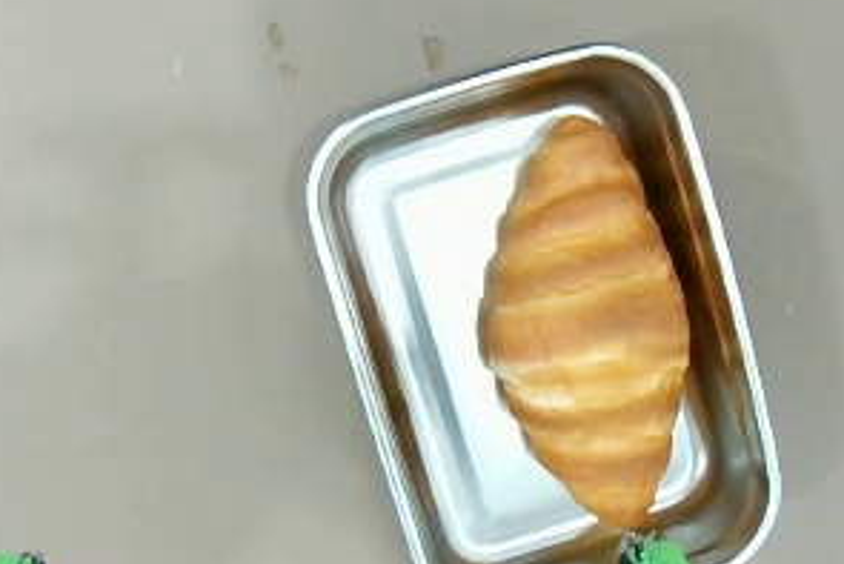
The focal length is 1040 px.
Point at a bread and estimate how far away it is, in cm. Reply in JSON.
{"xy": [582, 319], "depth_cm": 33.1}
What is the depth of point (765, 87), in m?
0.363
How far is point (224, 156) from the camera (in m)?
0.377
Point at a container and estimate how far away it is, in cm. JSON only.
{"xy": [410, 181], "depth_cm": 36.8}
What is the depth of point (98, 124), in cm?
37.9
